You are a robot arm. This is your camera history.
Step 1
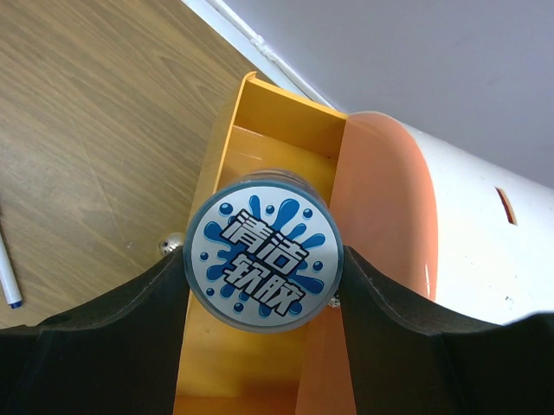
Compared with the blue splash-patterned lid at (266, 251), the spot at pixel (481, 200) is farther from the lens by 0.040 m.
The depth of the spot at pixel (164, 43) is 0.353 m.
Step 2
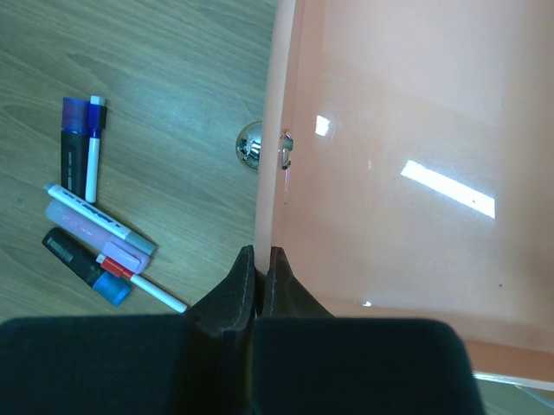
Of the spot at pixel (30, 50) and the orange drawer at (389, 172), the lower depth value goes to the orange drawer at (389, 172).
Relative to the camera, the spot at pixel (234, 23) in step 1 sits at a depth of 0.390 m.
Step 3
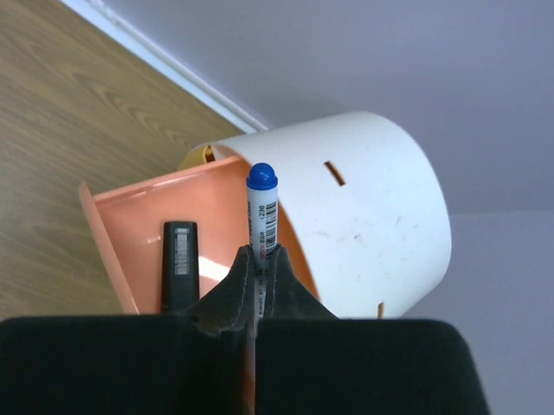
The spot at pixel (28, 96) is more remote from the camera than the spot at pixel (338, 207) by 0.119 m.
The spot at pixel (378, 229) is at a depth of 0.254 m.
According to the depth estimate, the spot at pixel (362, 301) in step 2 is 0.188 m from the camera.
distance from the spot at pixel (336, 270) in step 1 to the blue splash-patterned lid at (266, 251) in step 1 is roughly 0.028 m
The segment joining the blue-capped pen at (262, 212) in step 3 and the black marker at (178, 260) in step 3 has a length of 0.139 m.
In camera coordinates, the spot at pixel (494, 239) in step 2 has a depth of 0.178 m.
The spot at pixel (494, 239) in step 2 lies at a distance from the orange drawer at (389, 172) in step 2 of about 0.067 m.
